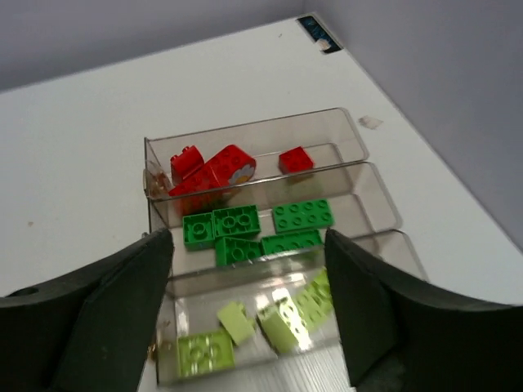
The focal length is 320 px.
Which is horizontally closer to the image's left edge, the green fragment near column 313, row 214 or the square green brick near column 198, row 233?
the square green brick
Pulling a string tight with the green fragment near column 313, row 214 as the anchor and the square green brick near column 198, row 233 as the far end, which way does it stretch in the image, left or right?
left
